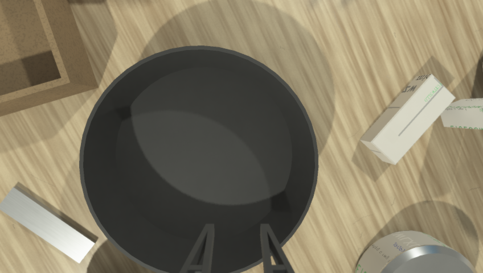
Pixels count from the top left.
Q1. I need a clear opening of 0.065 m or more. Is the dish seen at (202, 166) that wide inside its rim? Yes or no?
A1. yes

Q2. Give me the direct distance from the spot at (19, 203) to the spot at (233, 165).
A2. 0.158 m

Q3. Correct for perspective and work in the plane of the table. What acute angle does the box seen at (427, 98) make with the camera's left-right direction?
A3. 49 degrees

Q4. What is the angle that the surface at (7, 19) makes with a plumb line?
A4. 90 degrees

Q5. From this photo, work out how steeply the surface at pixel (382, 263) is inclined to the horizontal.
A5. 90 degrees

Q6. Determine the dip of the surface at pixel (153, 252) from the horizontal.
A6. 87 degrees

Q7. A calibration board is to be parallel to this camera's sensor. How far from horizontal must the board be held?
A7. 6 degrees

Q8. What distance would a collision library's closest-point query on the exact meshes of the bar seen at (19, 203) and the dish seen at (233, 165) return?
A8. 0.037 m

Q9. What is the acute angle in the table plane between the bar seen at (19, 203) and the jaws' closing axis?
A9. 38 degrees

